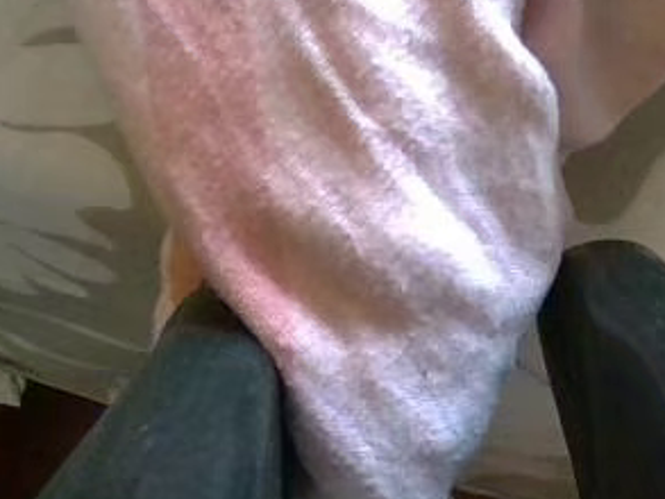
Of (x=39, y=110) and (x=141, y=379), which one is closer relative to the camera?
(x=141, y=379)

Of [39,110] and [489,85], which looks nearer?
[489,85]

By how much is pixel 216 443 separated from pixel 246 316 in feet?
0.047

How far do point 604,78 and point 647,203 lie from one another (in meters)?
0.016

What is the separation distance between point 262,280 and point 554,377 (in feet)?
0.099

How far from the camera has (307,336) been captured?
0.248 feet

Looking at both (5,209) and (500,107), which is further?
(5,209)

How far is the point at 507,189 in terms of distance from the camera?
0.082 m

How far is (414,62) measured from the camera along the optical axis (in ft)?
0.243

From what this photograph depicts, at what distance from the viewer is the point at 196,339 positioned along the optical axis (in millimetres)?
73

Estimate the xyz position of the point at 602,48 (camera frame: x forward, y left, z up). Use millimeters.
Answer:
(92, -28, 21)

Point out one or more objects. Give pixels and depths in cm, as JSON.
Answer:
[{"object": "blanket", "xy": [357, 239], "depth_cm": 7.6}]

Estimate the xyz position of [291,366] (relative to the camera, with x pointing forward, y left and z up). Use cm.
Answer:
(7.5, 0.3, -1.0)

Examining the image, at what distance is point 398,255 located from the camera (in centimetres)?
7.6

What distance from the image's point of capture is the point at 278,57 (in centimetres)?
7.5

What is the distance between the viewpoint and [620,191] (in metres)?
0.099

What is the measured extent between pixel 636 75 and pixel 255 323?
4.8cm

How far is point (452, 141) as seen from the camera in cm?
7.8
